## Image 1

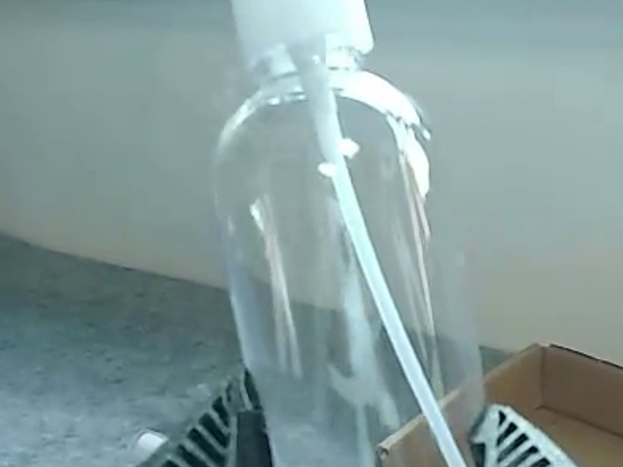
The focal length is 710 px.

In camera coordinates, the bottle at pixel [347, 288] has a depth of 13.3 cm.
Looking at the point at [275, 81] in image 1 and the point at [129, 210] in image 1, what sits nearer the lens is the point at [275, 81] in image 1.
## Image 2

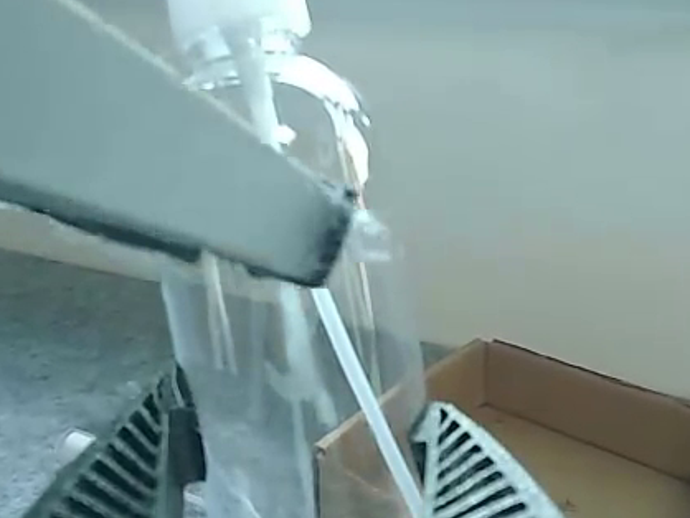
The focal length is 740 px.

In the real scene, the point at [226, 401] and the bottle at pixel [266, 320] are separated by 1.6 cm, point to point.
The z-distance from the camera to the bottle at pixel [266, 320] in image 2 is 13.0 cm.
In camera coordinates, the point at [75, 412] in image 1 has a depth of 44.2 cm.
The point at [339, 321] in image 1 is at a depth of 13.3 cm.
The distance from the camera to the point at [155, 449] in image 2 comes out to 11.6 cm.
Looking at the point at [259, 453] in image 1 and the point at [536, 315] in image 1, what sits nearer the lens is the point at [259, 453] in image 1.
